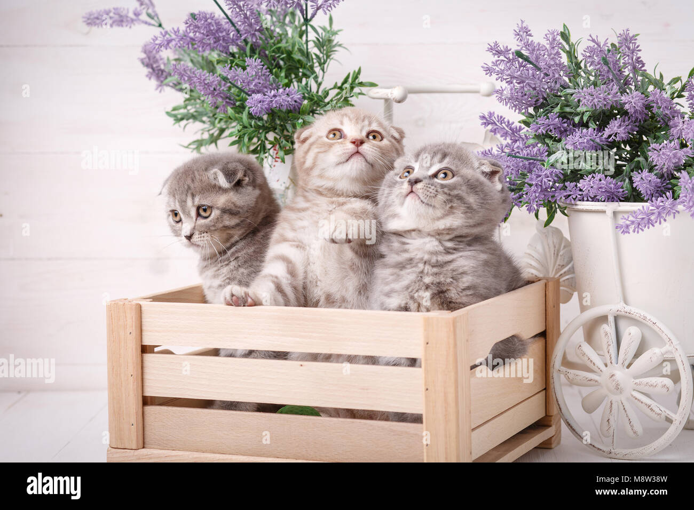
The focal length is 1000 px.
Please check if the gray and white kitten at (224, 230)'s width goes beyond 4 cm. (Y/N) Y
Give me a length estimate for the kitten at (329, 224). Report lengths in centimeters. Round it. Number only. 25
What's the spatial distance between the gray and white kitten at (224, 230) and the wooden crate at (249, 436)? Report lengths in centimeters. Round it. Number only. 18
